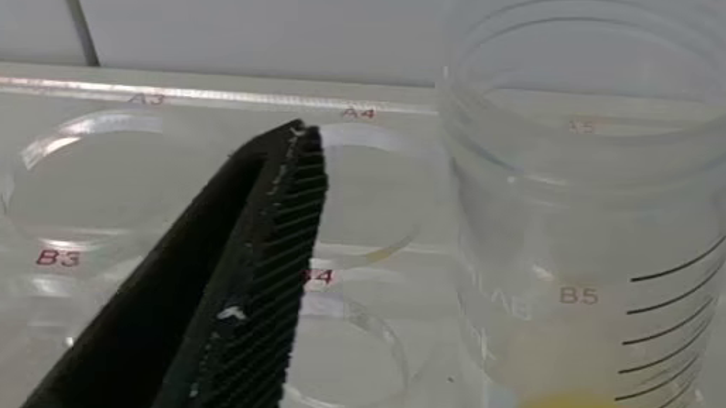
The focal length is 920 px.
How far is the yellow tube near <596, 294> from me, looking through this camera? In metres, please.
0.084 m

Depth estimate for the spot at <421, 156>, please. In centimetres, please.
25.6 cm

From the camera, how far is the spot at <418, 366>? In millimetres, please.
200 mm

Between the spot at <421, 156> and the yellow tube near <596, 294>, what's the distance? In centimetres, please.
17.3 cm

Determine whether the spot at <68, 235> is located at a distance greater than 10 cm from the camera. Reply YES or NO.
YES

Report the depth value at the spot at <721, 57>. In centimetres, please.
25.0 cm

